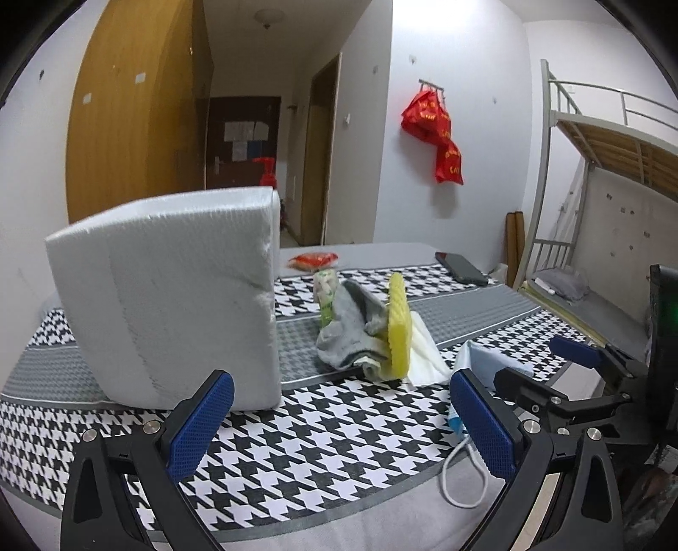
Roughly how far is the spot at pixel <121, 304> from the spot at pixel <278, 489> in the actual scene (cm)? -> Somewhere around 16.2 centimetres.
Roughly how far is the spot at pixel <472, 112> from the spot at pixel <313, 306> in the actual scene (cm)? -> Somewhere around 189.6 centimetres.
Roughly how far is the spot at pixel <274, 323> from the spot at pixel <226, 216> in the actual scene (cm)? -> Somewhere around 7.8 centimetres.
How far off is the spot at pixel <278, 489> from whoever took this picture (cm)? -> 13.9 centimetres, roughly.
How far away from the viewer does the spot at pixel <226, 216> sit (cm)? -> Maybe 12.5 centimetres.
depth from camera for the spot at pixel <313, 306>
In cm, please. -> About 36.6 centimetres from the camera.
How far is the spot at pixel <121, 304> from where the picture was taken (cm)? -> Its depth is about 12.6 centimetres.
